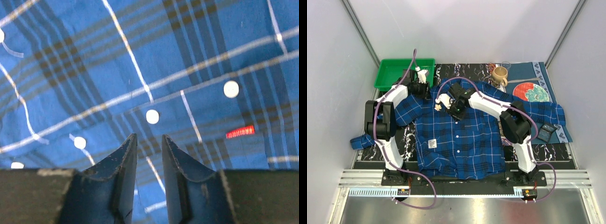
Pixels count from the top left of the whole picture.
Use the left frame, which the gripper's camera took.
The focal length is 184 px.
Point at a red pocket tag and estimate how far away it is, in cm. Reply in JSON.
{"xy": [239, 131], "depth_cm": 17.8}
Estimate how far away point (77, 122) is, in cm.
19.3
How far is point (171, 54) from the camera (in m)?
0.161
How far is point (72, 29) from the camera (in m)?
0.159
